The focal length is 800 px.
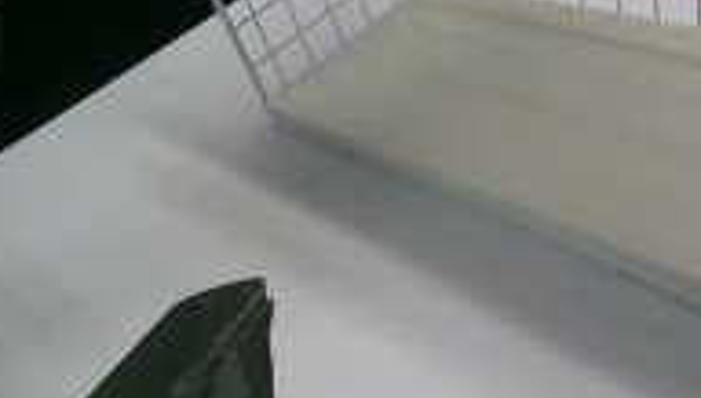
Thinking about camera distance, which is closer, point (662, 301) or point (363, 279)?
point (662, 301)

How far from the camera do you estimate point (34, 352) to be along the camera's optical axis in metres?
0.416

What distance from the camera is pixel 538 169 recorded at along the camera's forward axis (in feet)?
1.208

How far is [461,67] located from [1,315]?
0.286m

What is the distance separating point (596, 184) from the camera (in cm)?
34.7

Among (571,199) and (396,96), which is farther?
(396,96)

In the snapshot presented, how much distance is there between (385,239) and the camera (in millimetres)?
392

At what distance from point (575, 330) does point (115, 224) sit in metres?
0.285

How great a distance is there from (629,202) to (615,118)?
6.0 cm

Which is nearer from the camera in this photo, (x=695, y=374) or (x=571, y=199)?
(x=695, y=374)

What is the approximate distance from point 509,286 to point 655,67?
0.480 feet

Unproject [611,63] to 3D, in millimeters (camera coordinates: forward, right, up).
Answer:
(410, 137, 71)

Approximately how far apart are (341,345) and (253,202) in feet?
0.426

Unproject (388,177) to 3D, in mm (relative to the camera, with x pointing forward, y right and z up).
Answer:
(428, 22, 11)

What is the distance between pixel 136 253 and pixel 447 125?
183 millimetres

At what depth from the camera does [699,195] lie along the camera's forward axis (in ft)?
1.050

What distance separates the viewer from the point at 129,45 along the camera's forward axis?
1279 millimetres

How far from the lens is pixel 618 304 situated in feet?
1.020

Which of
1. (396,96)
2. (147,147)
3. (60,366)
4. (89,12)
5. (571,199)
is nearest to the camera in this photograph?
(571,199)

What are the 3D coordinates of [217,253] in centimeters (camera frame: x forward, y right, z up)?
(42.9, -6.8, -3.0)

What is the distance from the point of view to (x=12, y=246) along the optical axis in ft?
1.630

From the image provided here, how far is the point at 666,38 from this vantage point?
41.0 centimetres

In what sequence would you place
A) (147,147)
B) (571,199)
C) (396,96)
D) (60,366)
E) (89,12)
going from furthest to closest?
(89,12), (147,147), (396,96), (60,366), (571,199)
